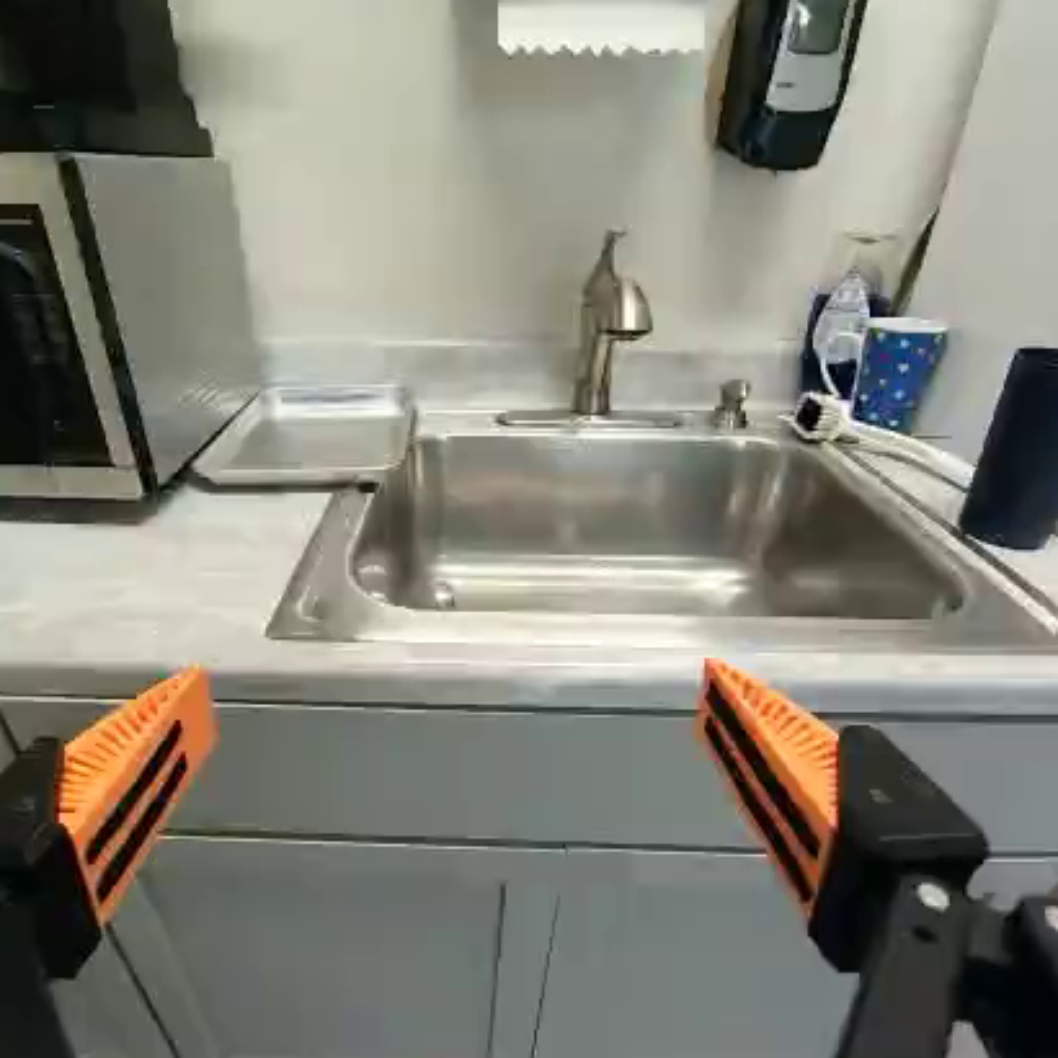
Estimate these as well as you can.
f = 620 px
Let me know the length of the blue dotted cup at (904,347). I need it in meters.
Roughly 0.133 m at its longest.
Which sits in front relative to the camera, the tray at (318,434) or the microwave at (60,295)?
I'd say the microwave.
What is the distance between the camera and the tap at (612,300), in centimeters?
Looks like 63.9 cm.
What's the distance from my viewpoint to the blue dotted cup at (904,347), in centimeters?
Somewhere near 73.9 cm.
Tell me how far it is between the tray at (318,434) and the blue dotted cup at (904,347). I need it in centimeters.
That's roughly 73.7 cm.
